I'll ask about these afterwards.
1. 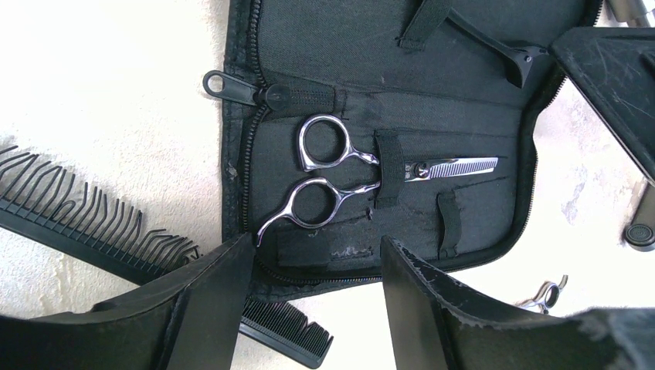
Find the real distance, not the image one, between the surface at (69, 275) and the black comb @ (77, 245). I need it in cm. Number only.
1.3

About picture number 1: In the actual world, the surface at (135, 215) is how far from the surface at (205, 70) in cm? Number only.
6.4

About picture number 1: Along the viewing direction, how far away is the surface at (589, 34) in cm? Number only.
14.9

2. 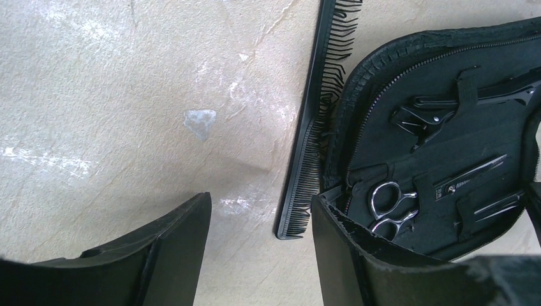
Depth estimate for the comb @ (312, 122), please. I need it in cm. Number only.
16.8

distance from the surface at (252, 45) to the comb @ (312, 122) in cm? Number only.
5.6

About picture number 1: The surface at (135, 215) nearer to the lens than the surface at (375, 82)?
yes

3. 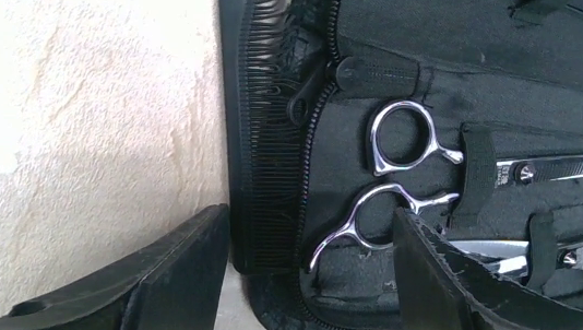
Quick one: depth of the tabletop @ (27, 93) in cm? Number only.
12.7

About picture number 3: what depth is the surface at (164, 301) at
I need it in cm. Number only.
9.4

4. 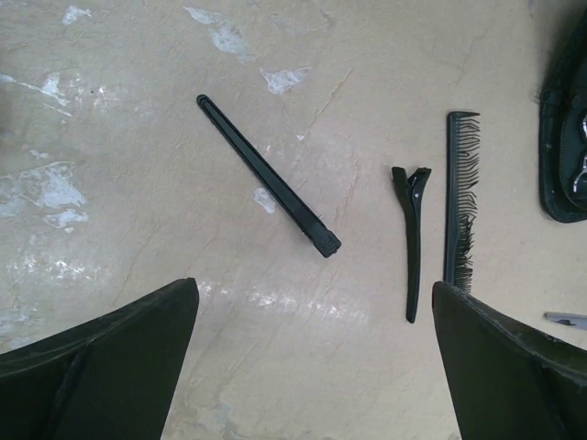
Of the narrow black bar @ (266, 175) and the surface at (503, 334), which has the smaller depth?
surface at (503, 334)

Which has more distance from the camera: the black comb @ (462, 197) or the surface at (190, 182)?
black comb @ (462, 197)

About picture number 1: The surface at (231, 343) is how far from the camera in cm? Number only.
11.7

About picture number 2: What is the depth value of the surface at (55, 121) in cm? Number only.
12.2

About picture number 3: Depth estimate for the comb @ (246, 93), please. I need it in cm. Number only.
14.3

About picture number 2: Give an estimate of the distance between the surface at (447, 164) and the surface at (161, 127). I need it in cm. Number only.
20.5

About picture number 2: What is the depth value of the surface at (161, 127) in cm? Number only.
13.9

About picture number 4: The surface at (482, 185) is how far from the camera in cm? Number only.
28.0

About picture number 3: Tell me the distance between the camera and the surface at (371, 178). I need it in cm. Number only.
16.4

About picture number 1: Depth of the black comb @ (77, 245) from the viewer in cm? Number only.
11.9

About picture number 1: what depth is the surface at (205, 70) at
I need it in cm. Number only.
13.5

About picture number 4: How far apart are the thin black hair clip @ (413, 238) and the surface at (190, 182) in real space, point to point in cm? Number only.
15.0

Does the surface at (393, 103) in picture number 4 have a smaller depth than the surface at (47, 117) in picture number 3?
no

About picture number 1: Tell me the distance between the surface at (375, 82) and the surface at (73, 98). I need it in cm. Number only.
12.5

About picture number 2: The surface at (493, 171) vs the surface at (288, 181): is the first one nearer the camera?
no

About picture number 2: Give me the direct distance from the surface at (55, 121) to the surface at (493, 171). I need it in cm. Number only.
30.6

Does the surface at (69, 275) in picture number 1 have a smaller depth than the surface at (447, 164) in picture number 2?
yes

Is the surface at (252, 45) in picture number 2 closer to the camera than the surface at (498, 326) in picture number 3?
no

